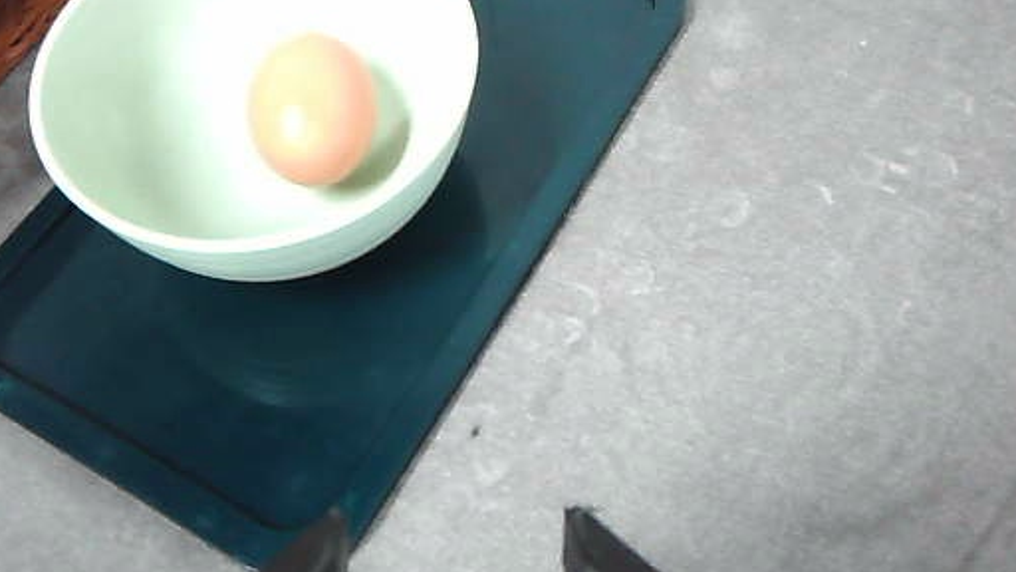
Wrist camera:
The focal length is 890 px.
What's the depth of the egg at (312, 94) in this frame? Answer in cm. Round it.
Roughly 28 cm from the viewpoint.

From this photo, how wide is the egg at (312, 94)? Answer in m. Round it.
Roughly 0.04 m.

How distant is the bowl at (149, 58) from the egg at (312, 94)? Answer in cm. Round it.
It's about 6 cm.

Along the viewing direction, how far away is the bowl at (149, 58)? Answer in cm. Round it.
Around 30 cm.

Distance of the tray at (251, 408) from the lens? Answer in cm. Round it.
It's roughly 28 cm from the lens.

